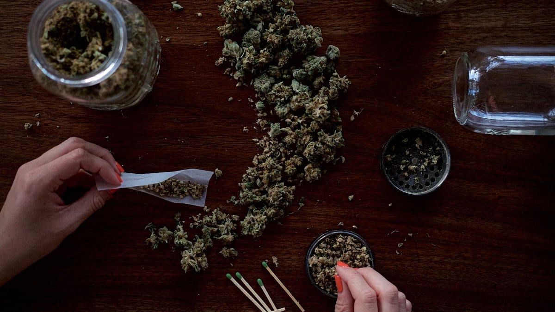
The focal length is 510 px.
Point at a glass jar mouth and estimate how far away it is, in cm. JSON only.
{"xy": [461, 88], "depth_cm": 38.8}
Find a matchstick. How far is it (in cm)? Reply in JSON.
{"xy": [253, 291], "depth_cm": 39.0}
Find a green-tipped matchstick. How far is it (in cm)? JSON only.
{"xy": [282, 285], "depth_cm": 39.2}
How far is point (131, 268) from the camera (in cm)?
39.4
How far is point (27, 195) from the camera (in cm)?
34.7
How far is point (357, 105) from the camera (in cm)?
39.5
